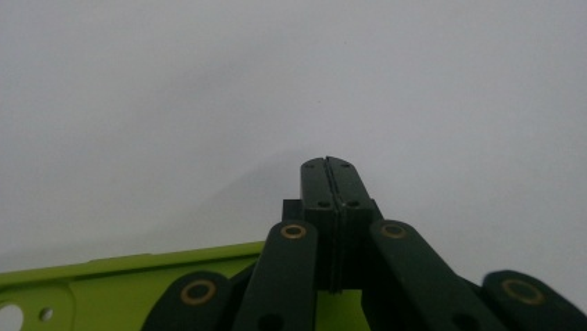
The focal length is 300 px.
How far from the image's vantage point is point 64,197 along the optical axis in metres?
0.12

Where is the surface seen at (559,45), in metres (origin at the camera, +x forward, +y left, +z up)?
(0.156, -0.138, 0.063)

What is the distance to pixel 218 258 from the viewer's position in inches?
3.76

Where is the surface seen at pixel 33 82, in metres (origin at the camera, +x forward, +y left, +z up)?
(0.140, 0.121, 0.039)

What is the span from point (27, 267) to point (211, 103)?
0.303 feet

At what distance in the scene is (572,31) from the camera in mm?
160

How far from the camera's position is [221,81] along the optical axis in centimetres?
14.2

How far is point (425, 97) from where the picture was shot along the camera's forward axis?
0.14 meters

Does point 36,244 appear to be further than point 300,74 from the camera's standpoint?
No

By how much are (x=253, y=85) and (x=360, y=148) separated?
0.06 meters

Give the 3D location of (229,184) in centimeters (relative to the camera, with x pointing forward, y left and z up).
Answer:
(12.1, 2.6, -0.8)

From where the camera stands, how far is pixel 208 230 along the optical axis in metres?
0.11

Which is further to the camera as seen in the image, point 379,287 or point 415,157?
point 415,157

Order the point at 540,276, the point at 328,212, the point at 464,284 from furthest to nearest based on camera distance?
the point at 540,276 > the point at 328,212 > the point at 464,284

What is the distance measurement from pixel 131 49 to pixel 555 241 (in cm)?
20.4

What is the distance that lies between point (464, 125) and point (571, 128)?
0.05 metres

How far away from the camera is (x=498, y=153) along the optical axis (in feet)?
0.43

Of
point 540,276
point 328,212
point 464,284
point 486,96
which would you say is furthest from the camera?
point 486,96

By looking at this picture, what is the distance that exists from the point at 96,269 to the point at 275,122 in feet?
0.29

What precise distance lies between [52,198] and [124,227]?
1.29 inches

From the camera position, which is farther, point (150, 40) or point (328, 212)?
point (150, 40)

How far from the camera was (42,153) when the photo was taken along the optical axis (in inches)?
4.93

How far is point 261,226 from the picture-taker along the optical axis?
11.5cm
